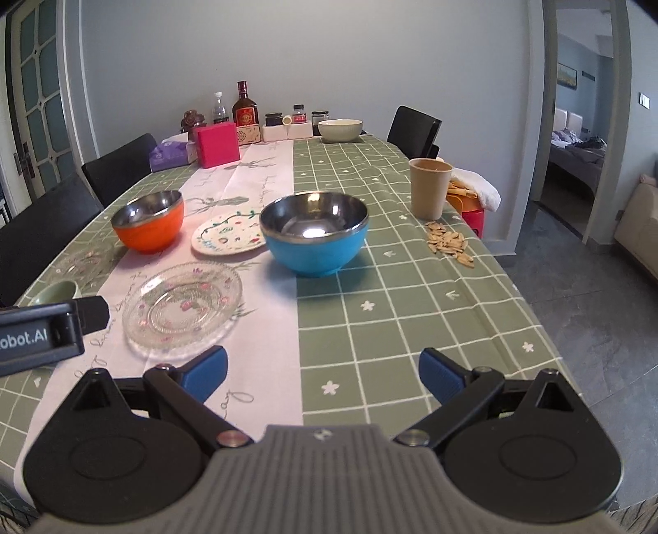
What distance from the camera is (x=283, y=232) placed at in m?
0.37

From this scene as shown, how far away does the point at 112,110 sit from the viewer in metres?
0.97

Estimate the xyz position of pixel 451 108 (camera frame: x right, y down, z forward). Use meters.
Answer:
(0.539, -0.715, 1.093)

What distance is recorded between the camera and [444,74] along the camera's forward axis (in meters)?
1.00

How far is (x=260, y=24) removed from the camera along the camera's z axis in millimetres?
861

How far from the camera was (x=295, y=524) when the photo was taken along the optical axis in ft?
0.11

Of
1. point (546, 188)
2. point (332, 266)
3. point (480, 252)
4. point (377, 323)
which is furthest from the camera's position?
point (546, 188)

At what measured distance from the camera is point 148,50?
84.3 cm

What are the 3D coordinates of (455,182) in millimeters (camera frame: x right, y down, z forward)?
(461, -331, 980)

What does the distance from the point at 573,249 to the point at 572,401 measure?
2.39m

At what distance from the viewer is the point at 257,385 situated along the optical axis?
243 mm

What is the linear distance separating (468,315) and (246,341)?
223 millimetres

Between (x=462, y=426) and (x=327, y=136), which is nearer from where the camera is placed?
(x=462, y=426)

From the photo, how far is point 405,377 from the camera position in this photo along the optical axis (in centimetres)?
24.1

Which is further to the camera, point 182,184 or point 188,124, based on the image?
point 188,124

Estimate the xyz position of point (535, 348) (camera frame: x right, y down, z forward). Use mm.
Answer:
(206, 71, 244)

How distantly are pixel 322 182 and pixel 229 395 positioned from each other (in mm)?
499

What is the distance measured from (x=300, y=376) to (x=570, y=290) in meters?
1.80

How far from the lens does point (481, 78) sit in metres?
1.00

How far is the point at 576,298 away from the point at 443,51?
4.701 ft

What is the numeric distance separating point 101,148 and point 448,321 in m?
1.53

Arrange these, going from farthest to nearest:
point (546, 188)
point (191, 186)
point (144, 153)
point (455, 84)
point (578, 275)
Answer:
point (546, 188) > point (578, 275) > point (455, 84) > point (144, 153) > point (191, 186)

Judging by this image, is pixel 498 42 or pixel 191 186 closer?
pixel 191 186
